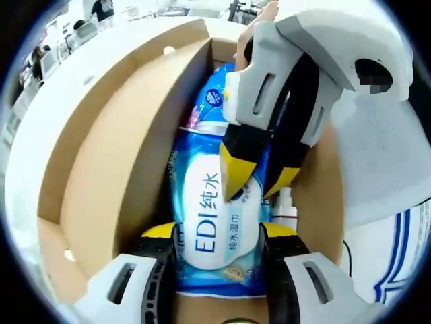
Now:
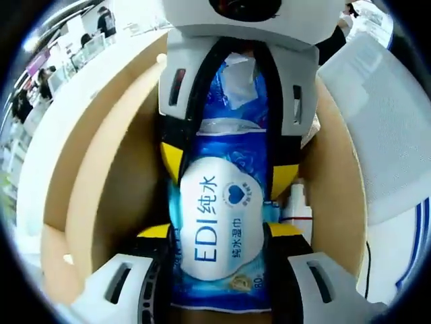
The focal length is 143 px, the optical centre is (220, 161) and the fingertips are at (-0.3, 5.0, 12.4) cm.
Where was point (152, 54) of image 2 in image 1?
[160, 45]
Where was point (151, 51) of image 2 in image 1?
[159, 42]
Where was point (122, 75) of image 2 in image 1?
[126, 62]
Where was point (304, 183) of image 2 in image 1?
[291, 187]
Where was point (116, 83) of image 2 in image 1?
[118, 70]
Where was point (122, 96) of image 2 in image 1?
[125, 84]
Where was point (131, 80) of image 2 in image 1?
[134, 68]
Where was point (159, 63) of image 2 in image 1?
[167, 55]
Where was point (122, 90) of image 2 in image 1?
[125, 77]
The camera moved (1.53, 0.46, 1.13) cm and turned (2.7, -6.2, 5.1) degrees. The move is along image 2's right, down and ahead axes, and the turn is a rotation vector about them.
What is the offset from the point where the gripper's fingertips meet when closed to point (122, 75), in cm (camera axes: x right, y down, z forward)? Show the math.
In image 1: (126, 62)
Lens distortion: too large to triangulate
Estimated depth ≈ 17.5 cm
Right of the camera ≈ -17.3 cm
Down from the camera ≈ -15.3 cm
Offset = (right, down, depth) - fingertips = (-17.3, -15.3, 17.5) - (-0.3, 5.0, 12.4) = (-17.0, -20.3, 5.1) cm
Is that point where the fingertips would close? no
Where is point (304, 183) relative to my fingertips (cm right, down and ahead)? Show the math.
In image 1: (291, 187)
Lens distortion: too large to triangulate
Estimated depth ≈ 13.4 cm
Right of the camera ≈ 9.2 cm
Down from the camera ≈ 2.5 cm
Offset = (right, down, depth) - fingertips = (9.2, 2.5, 13.4) - (-0.3, 5.0, 12.4) = (9.5, -2.5, 1.0) cm
Is that point where the fingertips would close? no
